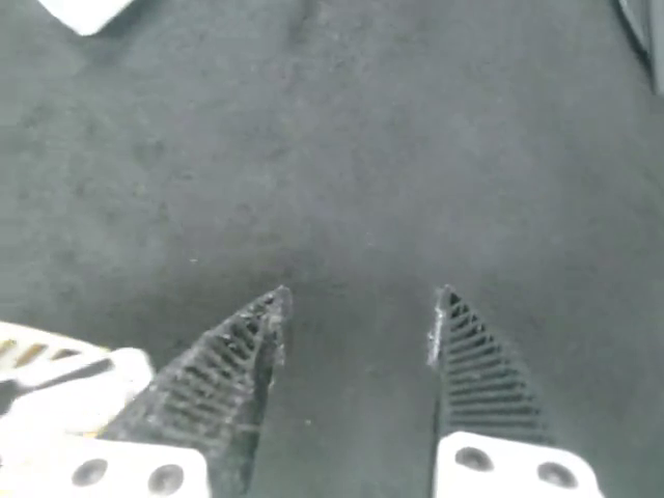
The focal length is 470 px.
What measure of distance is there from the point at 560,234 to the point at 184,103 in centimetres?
16.1

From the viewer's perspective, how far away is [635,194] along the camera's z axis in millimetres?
197

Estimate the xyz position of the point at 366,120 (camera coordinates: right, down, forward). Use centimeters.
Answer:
(1.7, -4.9, 19.0)

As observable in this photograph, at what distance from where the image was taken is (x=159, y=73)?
18.4 cm

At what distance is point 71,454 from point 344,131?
5.83 inches

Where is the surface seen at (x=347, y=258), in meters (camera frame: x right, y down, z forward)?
(0.009, 0.007, 0.190)

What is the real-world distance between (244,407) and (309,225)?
0.10 m

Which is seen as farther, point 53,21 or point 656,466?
point 656,466

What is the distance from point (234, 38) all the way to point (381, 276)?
11.0 cm

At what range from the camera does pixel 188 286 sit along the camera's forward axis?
0.19 m

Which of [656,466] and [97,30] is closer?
[97,30]

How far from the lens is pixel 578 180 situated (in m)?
0.20

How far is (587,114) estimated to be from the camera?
0.20 meters

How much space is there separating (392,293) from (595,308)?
85 millimetres

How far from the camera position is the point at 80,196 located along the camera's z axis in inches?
7.20

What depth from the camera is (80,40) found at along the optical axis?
0.18 metres

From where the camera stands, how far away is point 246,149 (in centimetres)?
18.7

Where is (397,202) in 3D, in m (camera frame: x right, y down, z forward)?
(0.029, -0.016, 0.191)

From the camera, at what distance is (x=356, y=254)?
0.19 m

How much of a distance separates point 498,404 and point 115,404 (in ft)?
0.24
